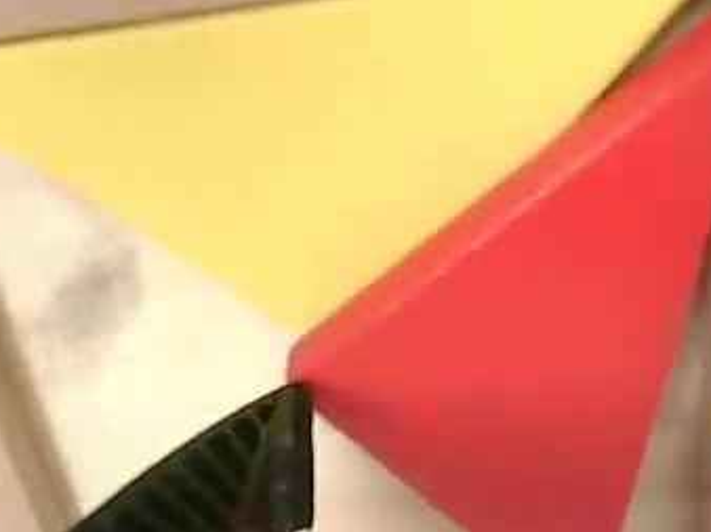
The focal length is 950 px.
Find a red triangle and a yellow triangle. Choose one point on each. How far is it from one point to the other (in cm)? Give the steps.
Red triangle: pixel (499, 366), depth ≈ 13.8 cm
Yellow triangle: pixel (293, 141), depth ≈ 12.9 cm
Offset in the image plane ≈ 4.3 cm
Depth offset = 13.8 - 12.9 = 0.9 cm
Distance = sqrt(offset in the image plane^2 + depth offset^2) = sqrt(4.3^2 + 0.9^2) = 4.4 cm
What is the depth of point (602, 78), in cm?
12.4
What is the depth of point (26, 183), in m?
0.136
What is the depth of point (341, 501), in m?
0.161
